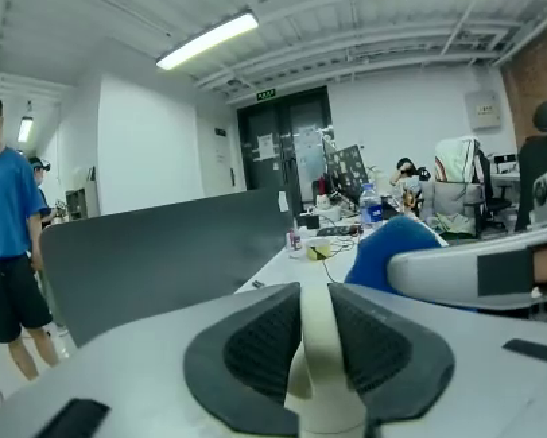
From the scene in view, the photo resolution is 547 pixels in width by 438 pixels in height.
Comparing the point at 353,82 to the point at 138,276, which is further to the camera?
the point at 353,82

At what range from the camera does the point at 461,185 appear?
3.841 feet

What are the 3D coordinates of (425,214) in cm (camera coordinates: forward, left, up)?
(153.2, -136.2, -0.6)

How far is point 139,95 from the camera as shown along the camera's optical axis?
6.346 feet

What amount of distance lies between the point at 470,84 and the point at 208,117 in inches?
175.02

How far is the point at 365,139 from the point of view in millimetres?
2890

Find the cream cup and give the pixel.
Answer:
[330,427]

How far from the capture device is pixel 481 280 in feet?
0.204

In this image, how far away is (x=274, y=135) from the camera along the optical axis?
3.705 metres

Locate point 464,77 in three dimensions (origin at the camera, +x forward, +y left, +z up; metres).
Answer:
(1.840, -2.988, 2.188)

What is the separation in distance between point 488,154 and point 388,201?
10.107 ft

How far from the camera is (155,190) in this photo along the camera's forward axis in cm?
227.0

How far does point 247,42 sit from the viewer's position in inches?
78.79

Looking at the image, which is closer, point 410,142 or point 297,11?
point 297,11

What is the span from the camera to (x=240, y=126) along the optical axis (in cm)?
396.2

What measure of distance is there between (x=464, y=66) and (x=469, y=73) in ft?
0.482

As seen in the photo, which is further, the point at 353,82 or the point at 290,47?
the point at 353,82

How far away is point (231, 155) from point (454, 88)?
13.560 ft
